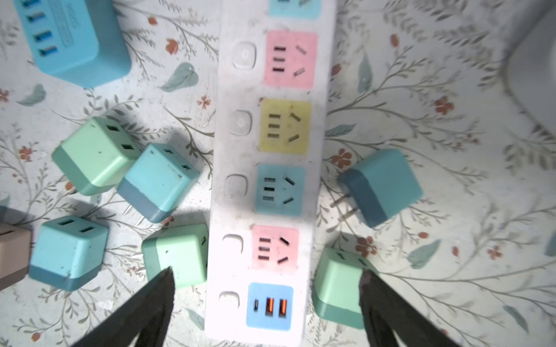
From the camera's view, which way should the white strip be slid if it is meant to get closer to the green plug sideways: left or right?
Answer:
Right.
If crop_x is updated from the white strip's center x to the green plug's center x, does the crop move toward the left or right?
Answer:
Right.
